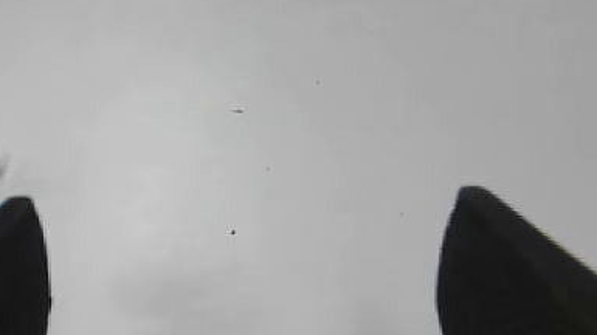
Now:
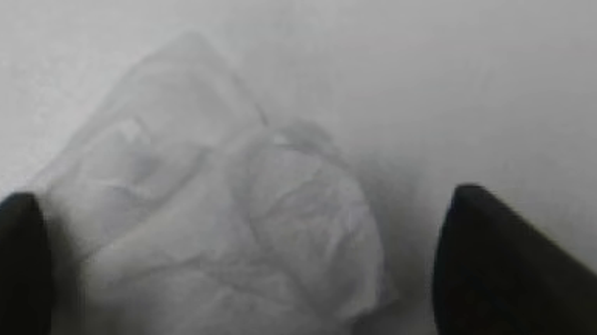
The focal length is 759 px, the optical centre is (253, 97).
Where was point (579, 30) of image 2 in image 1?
out of view
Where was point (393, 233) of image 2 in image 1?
out of view
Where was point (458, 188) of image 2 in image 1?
on the gripper
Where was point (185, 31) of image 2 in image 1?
out of view
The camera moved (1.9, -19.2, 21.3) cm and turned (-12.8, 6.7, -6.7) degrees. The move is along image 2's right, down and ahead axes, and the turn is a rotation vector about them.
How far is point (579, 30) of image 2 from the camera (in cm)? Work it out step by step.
Match in image 1: out of view, so can't triangulate
Depth by eye ≈ 12.0 cm
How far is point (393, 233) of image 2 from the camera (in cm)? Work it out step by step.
Match in image 1: out of view, so can't triangulate
Depth by eye ≈ 11.7 cm
